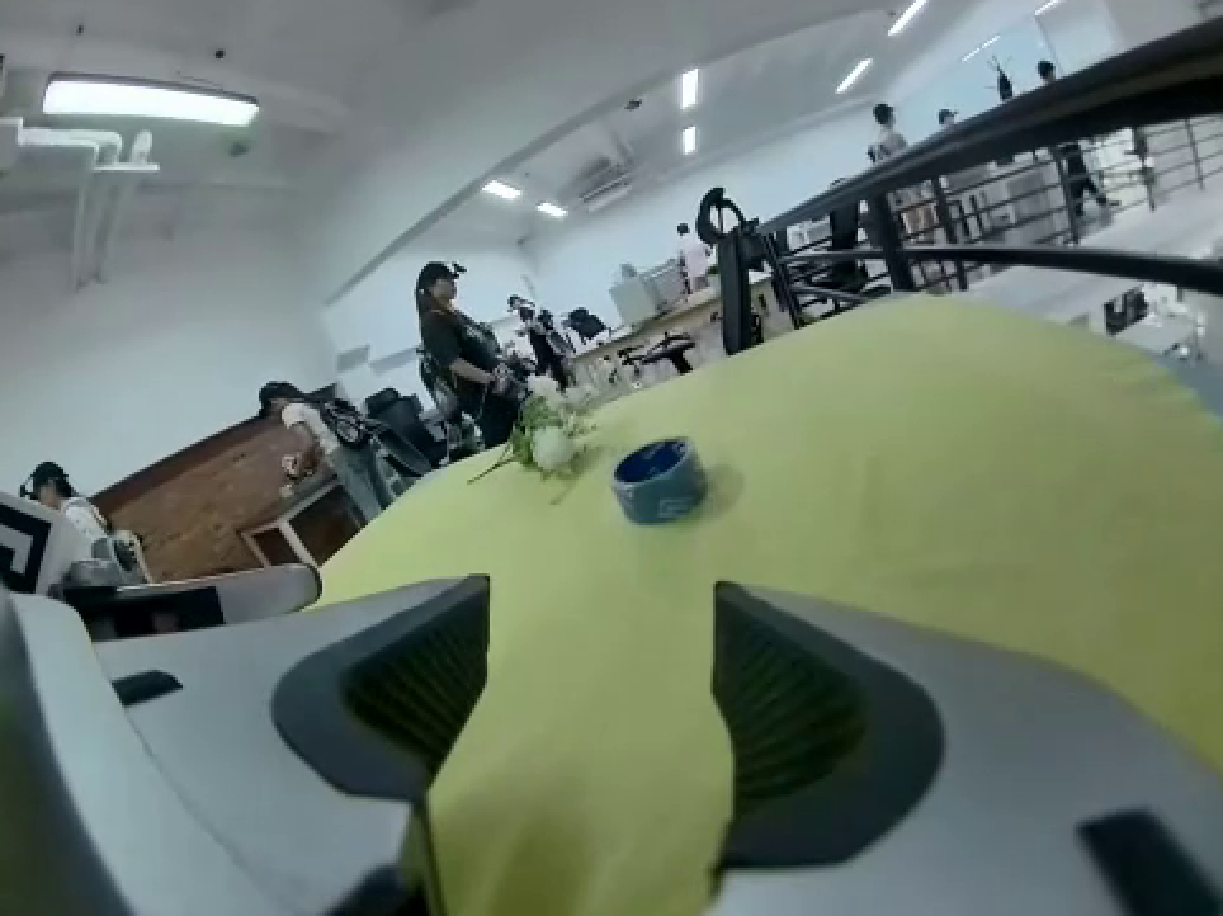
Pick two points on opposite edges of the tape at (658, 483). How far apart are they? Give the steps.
Physical span ≈ 8.3 cm
Opposite edges: (619, 504), (701, 463)
Span in pixels = √((701 - 619)² + (504 - 463)²) = 92 px
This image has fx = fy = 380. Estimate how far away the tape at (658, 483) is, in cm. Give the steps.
Depth = focal length · physical span / span in pixels = 380 · 8.3 / 92 = 34.3 cm
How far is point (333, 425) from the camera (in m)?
2.005
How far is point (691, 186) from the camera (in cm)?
512.1
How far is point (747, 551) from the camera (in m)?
0.255
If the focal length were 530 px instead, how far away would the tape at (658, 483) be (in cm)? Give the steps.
Depth = focal length · physical span / span in pixels = 530 · 8.3 / 92 = 47.8 cm
